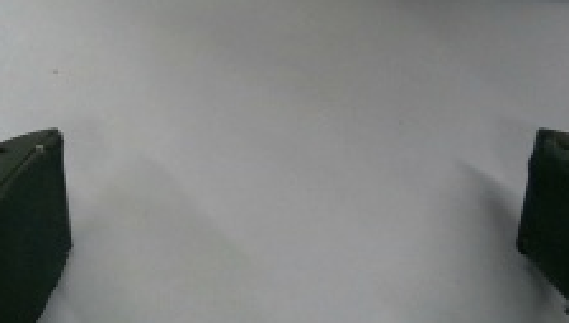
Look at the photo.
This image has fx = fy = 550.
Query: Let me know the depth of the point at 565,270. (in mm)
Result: 82 millimeters
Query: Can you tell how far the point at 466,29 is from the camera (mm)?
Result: 123 millimeters
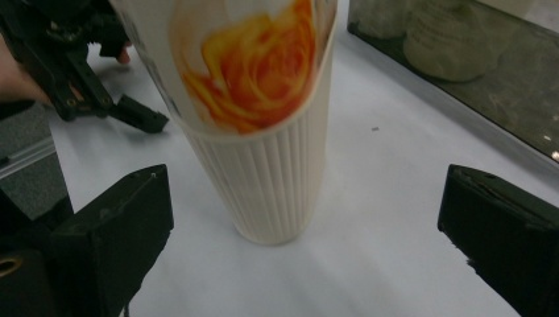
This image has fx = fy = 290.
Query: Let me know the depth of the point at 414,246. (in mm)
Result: 180 millimeters
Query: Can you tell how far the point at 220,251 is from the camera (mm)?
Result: 188 millimeters
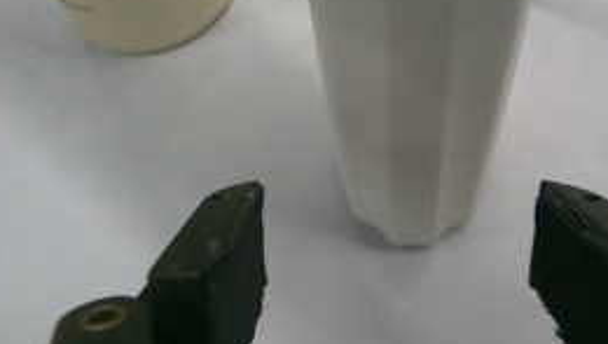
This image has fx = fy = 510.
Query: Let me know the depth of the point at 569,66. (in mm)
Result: 200 millimeters
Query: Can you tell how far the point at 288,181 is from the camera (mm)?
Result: 194 millimeters
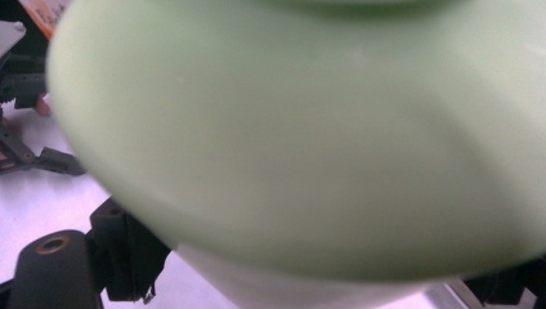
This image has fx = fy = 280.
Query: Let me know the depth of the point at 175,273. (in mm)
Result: 225 millimeters
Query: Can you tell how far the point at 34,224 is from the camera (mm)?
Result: 250 millimeters
